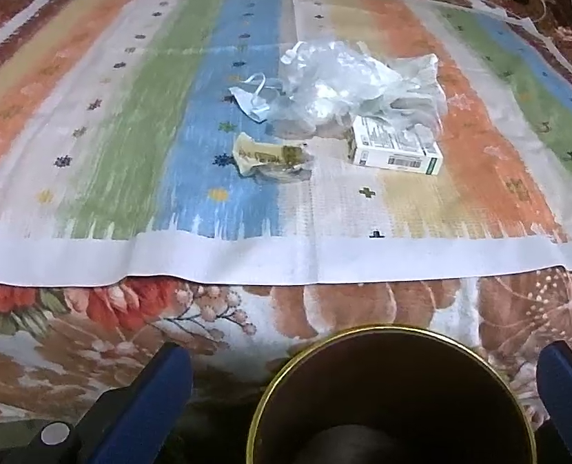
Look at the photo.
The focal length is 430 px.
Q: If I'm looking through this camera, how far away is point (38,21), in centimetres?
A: The depth is 74.9 centimetres.
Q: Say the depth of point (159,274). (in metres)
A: Depth: 0.341 metres.
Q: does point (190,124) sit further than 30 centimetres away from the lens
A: Yes
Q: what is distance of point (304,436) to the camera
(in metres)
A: Looks like 0.512 metres.
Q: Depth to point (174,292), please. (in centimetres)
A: 34.5 centimetres.
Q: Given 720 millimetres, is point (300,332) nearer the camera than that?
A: Yes
